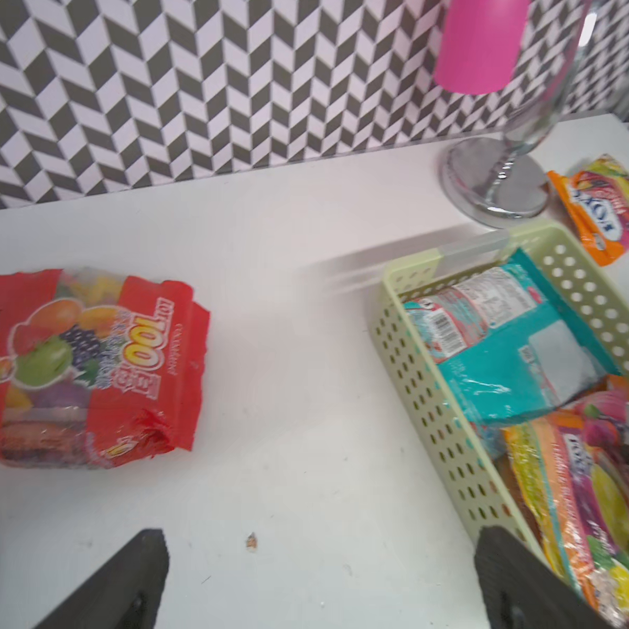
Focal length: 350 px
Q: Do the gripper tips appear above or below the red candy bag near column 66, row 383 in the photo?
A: Below
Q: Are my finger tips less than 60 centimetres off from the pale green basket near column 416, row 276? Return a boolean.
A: True
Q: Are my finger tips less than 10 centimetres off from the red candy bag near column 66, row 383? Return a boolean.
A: False
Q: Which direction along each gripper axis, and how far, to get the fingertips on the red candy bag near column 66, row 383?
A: 16.6 centimetres to the left, 5.5 centimetres down, 14.6 centimetres forward
